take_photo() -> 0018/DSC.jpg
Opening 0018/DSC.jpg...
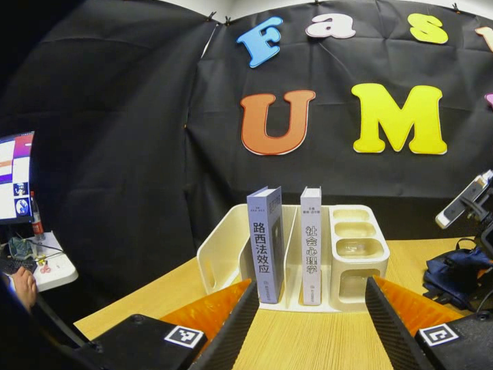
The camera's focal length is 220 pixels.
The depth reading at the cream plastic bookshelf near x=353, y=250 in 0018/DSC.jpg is 35.2 centimetres.
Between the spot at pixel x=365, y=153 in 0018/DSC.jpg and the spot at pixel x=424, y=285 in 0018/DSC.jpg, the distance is 52.7 centimetres.
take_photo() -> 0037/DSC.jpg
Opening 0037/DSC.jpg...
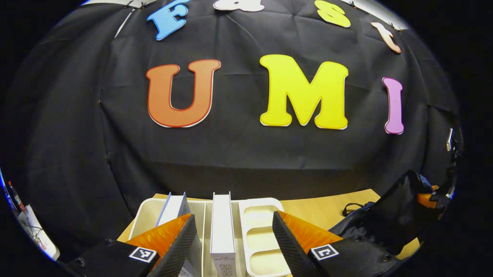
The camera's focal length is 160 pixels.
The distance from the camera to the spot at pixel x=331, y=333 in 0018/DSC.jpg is 25.5 centimetres.
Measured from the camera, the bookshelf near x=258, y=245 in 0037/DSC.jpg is 24.0 centimetres away.
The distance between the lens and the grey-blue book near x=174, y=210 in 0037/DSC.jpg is 21.9 centimetres.
